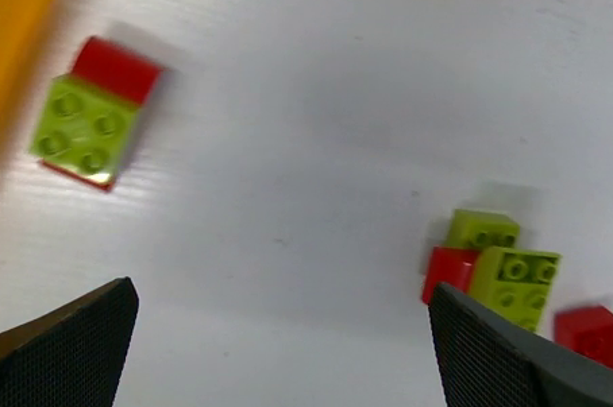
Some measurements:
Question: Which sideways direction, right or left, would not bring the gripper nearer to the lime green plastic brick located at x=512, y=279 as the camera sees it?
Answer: Left

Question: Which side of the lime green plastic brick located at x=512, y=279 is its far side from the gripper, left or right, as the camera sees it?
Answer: Right

